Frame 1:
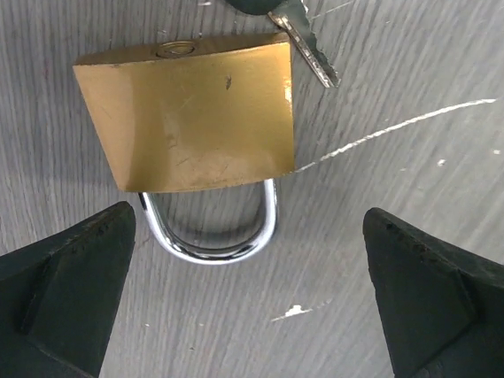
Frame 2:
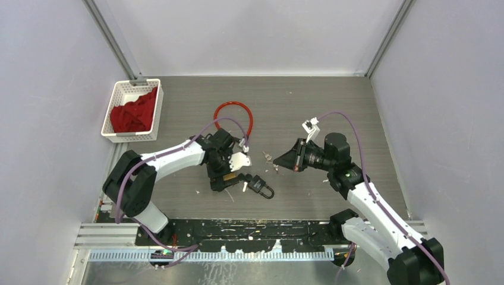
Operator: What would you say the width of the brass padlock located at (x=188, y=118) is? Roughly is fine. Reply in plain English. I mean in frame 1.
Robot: Roughly 6 centimeters.
